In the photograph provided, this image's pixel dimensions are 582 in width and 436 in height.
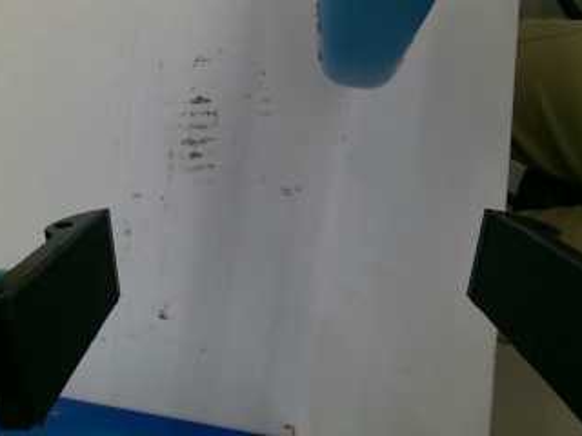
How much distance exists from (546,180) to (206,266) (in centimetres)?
43.8

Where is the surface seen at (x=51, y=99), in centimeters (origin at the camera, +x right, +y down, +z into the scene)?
(-21.1, -10.5, 33.0)

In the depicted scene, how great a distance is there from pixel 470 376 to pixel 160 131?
310 mm

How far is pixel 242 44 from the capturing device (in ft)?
1.046

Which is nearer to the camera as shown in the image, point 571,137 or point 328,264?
point 328,264

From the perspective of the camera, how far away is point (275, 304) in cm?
31.5

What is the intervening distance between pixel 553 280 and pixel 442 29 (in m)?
0.282

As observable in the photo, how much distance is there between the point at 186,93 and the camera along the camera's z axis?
0.322 metres

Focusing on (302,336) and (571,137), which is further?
(571,137)

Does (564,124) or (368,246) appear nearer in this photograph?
(368,246)

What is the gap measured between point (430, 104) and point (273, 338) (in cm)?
21.8

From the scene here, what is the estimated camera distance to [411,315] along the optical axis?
30.9 cm

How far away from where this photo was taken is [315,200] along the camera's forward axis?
1.029ft

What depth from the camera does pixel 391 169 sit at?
310 millimetres

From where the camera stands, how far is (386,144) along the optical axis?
31.0 centimetres

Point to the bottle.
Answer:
[368,42]

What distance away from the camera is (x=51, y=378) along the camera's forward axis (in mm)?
72

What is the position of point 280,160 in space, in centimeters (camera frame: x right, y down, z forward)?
(-0.9, -4.6, 31.6)
